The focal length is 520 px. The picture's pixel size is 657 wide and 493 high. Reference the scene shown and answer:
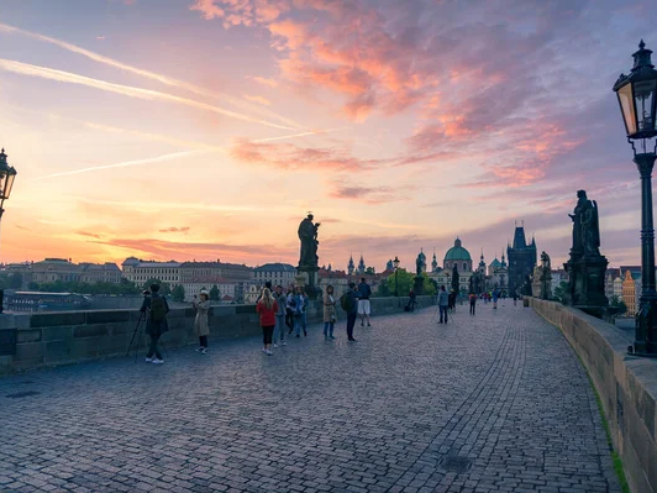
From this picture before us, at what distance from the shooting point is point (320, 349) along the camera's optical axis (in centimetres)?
1398

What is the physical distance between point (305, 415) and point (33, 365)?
6461 millimetres

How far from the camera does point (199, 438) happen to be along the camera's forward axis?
575 cm

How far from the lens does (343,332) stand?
748 inches

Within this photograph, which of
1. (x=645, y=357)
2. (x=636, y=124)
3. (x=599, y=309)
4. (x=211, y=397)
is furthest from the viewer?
(x=599, y=309)

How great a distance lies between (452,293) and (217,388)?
30146 mm

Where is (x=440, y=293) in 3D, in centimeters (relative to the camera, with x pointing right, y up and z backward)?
(486, -205, -2301)

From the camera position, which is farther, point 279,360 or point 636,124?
point 279,360

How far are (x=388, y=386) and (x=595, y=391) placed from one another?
3.20 metres

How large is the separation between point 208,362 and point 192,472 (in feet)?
22.7

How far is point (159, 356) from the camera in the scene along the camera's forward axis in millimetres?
11305

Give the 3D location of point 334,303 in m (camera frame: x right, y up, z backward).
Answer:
(0.18, -1.89, -17.45)

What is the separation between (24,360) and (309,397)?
19.6 ft

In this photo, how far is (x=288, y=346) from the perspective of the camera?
47.9 feet

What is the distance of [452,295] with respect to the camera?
35.8m

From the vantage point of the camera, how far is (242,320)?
56.9 feet

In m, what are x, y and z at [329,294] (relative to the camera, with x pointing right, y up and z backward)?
(0.02, -1.61, -17.49)

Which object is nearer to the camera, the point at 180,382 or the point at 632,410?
the point at 632,410

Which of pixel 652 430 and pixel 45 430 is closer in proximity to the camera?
pixel 652 430

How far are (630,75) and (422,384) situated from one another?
5402 millimetres

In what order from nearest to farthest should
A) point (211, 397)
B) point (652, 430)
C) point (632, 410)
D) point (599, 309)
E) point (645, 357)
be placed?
point (652, 430) < point (632, 410) < point (645, 357) < point (211, 397) < point (599, 309)

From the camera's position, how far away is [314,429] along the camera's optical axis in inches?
240

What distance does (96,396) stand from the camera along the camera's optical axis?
7.84 metres
